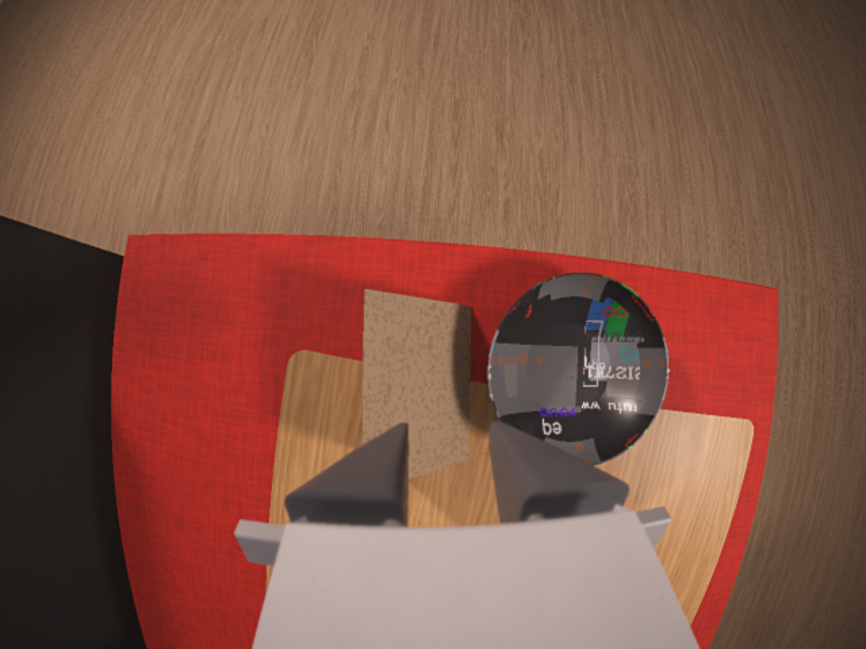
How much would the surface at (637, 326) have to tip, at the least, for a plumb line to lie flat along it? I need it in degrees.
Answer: 39
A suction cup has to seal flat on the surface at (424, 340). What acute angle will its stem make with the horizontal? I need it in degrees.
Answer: 39
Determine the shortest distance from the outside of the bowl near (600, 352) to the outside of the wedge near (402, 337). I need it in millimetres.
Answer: 28
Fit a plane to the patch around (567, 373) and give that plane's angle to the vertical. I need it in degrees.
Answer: 90
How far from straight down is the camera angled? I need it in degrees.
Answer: 4
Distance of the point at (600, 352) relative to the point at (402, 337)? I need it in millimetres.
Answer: 153
